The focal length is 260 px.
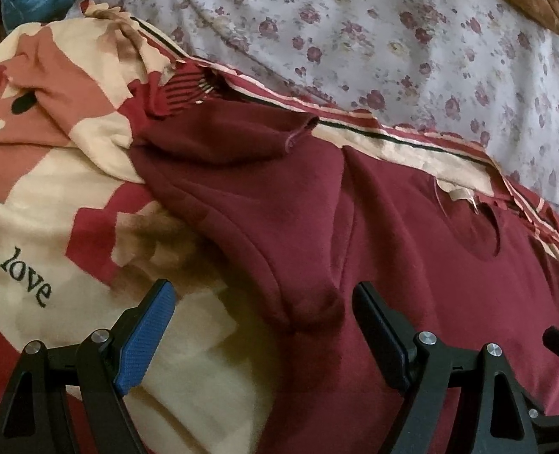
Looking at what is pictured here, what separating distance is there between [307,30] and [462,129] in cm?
24.1

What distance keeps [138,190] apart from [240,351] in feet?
0.506

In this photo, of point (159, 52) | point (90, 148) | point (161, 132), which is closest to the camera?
point (90, 148)

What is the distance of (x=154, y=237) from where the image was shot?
0.533 feet

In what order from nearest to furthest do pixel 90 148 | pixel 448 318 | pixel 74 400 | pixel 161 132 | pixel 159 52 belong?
1. pixel 74 400
2. pixel 448 318
3. pixel 90 148
4. pixel 161 132
5. pixel 159 52

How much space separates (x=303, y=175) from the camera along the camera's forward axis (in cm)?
16.1

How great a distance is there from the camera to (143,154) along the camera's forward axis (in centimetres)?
21.1

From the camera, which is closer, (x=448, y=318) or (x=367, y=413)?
(x=367, y=413)

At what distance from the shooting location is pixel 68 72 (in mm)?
169

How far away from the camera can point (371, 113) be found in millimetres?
275

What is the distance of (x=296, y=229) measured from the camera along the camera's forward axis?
127 millimetres

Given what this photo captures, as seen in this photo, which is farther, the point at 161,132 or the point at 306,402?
the point at 161,132

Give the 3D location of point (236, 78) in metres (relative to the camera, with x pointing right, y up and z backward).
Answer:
(-0.047, 0.169, -0.262)

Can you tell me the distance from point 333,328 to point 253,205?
0.075 meters

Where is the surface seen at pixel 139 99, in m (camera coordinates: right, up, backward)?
(-0.145, 0.134, -0.223)

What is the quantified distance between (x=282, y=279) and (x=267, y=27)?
0.315 m

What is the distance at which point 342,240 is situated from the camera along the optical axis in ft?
0.541

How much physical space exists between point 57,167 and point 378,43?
375mm

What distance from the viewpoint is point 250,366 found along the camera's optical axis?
0.117 metres

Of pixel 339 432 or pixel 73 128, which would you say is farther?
pixel 73 128

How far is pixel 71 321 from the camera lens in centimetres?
11.7

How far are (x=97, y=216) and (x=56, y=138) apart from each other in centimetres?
9.5

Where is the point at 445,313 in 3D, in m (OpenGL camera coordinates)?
(0.112, -0.058, -0.143)
